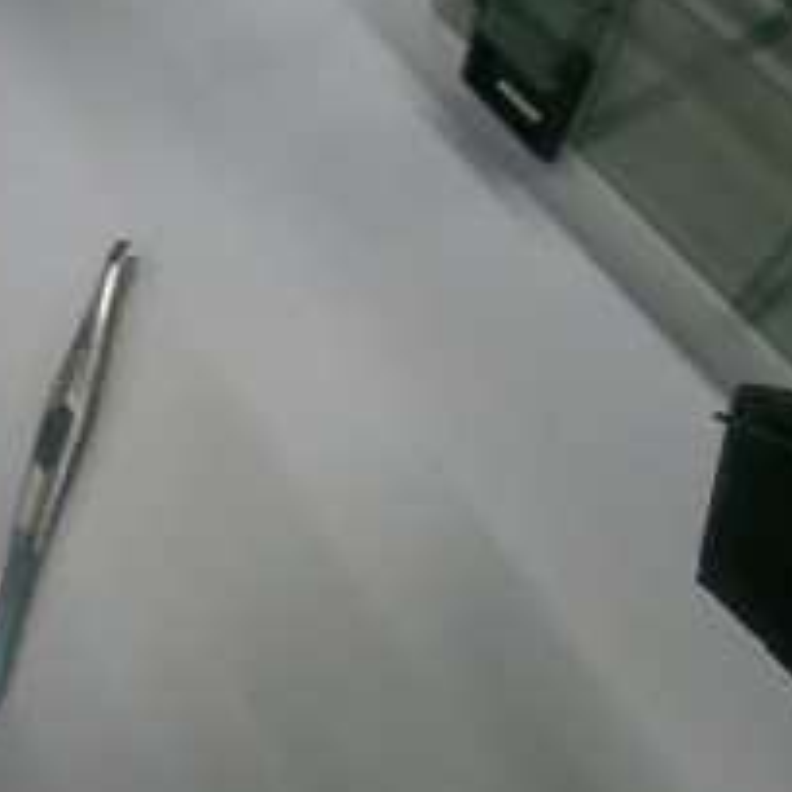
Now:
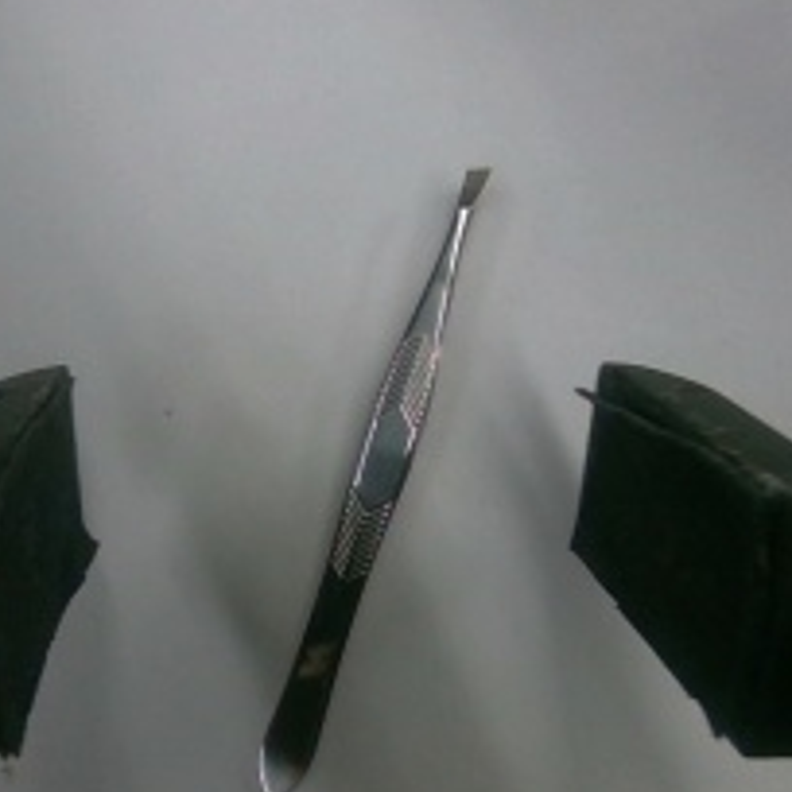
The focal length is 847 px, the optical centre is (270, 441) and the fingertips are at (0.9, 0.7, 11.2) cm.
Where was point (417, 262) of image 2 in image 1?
[84, 305]
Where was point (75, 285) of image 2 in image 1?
out of view
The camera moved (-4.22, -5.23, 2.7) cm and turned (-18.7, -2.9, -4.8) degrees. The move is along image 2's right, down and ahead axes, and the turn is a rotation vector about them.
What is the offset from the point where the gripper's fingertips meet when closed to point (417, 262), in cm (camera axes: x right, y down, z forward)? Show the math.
Match in image 1: (84, 305)
Lens distortion: small
Without the rotation = (84, 305) rotated by (18.7, 2.9, 4.8) degrees = (135, -18)
Disparity in x = 135 − 417 = -282 px
Pixels from centre = 135 − 270 = -135 px
Depth = (focal length × move right − pixels from centre × move ahead) / disparity = (847 × (-4.22) − (-135) × 2.7) / (-282) = (-3574.34 − (-364.5)) / (-282) = -3209.84 / (-282) = 11.4 cm
Right of the camera = (x − centre x) × depth / focal length = (417 − 270) × 11.4 / 847 = 2.0 cm
Down from the camera = (y − centre y) × depth / focal length = (262 − 441) × 11.4 / 847 = -2.4 cm
From the fingertips = (right, down, depth) − fingertips = (2.0, -2.4, 11.4) − (0.9, 0.7, 11.2) = (1.1, -3.1, 0.2) cm
Is that point where the fingertips would close? no
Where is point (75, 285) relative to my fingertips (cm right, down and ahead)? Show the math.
Match in image 1: out of view, so can't triangulate
Depth ≈ 12.1 cm
Right of the camera = (x − centre x) × depth / focal length = (75 − 270) × 12.1 / 847 = -2.8 cm
Down from the camera = (y − centre y) × depth / focal length = (285 − 441) × 12.1 / 847 = -2.2 cm
From the fingertips = (right, down, depth) − fingertips = (-2.8, -2.2, 12.1) − (0.9, 0.7, 11.2) = (-3.7, -2.9, 0.9) cm
Is that point where the fingertips would close? no
